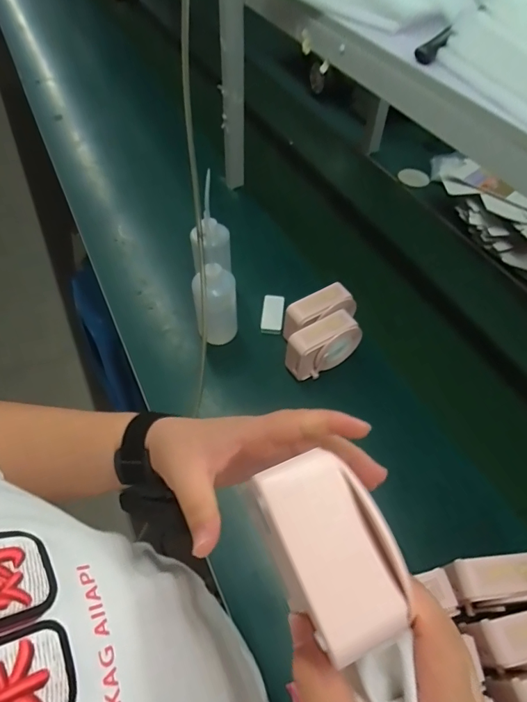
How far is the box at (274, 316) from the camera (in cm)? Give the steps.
Edge pixels: (275, 295), (270, 333)
Physical size ≈ 7.8 cm
Apparent size = √((275 - 270)² + (333 - 295)²) = 38 px
Focal length ≈ 430 px
Depth = focal length × physical size / apparent size = 430 × 7.8 / 38 = 88.3 cm
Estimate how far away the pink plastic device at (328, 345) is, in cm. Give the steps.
Edge pixels: (285, 366), (358, 324)
Physical size ≈ 14.9 cm
Apparent size = √((358 - 285)² + (366 - 324)²) = 84 px
Depth = focal length × physical size / apparent size = 430 × 14.9 / 84 = 76.3 cm
